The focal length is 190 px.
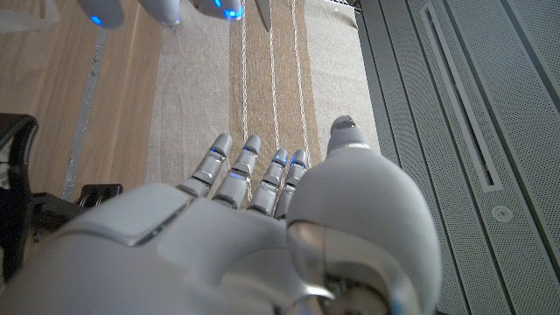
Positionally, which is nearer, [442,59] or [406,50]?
[442,59]

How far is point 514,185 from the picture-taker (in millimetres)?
938

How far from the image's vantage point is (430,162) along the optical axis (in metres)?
1.293

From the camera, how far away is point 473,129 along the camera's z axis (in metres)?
1.085

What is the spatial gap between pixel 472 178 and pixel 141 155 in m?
1.545

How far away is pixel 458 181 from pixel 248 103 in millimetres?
1279

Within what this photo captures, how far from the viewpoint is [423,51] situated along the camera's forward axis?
4.453 feet

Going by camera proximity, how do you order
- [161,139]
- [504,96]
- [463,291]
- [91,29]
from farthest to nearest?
[463,291] → [504,96] → [161,139] → [91,29]

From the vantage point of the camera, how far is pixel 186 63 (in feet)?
2.190

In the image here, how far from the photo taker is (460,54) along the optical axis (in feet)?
3.802

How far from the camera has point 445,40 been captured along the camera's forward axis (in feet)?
4.055

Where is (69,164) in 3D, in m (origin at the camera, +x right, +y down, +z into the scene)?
(-0.304, 0.001, 0.275)

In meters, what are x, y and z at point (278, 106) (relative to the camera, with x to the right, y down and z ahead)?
(-0.019, -0.198, 0.719)

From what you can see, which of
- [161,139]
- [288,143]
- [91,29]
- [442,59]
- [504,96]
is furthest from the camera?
[442,59]

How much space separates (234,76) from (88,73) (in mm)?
440

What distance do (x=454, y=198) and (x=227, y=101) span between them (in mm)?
1372

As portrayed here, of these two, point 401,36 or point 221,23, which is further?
point 401,36

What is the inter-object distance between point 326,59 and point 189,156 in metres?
0.672

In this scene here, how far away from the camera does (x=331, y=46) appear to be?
0.880 m

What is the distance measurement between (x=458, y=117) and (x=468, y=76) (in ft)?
0.706

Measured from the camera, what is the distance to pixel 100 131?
1.124ft

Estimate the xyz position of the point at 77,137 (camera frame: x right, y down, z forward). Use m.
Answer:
(-0.309, -0.036, 0.290)

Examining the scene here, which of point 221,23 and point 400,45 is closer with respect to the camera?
point 221,23
